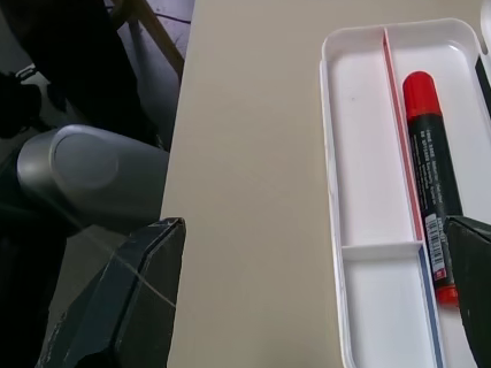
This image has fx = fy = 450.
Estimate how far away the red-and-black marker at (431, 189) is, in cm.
20.1
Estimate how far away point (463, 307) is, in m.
0.108
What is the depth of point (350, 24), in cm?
27.9
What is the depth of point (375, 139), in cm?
23.4
